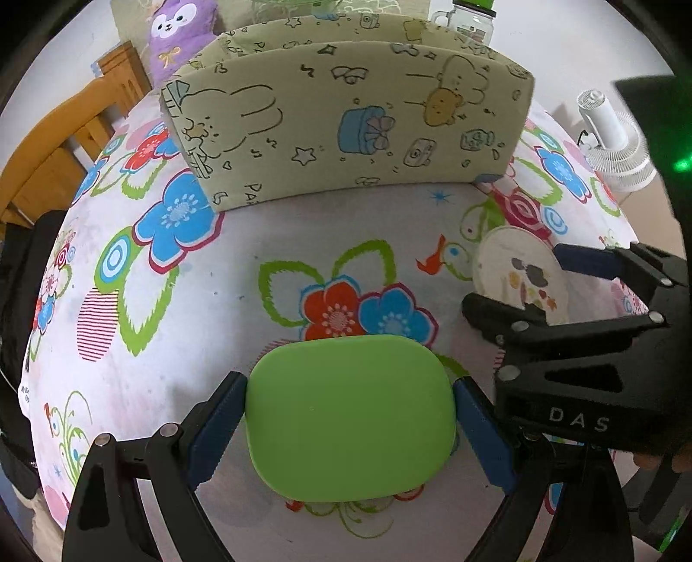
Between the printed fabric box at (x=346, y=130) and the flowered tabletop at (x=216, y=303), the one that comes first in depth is the printed fabric box.
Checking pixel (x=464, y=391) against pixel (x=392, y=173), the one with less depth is pixel (x=464, y=391).
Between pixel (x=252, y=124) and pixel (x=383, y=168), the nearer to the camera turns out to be pixel (x=252, y=124).
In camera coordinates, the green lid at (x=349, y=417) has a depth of 4 inches.
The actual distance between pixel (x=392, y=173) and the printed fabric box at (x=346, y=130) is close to 2 inches.
